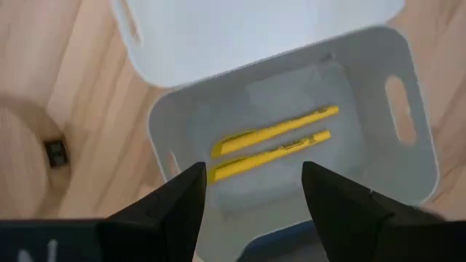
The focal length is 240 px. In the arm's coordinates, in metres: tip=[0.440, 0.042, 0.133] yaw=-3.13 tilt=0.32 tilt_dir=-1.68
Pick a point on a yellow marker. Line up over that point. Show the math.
Yellow marker: at (234, 143)
Spot straight below the gripper: (240, 148)
Offset right in the image ≈ -0.007 m
Offset up in the image ≈ 0.006 m
Image right, in the arm's axes = (cos(yaw), sin(yaw)) = (cos(-3.13), sin(-3.13)) = (-1.000, -0.012)
Image up, in the arm's axes = (-sin(yaw), cos(yaw)) = (0.012, -1.000)
Move = offset right · image right + offset up · image up = -0.007 · (-1.000, -0.012) + 0.006 · (0.012, -1.000) = (0.007, -0.006) m
New position = tip + move = (0.440, 0.042) + (0.007, -0.006) = (0.447, 0.036) m
Length of the move = √(0.007² + (-0.006)²) = 0.009 m
Lined up to begin with (within 0.02 m)? 0.009 < 0.02, so yes
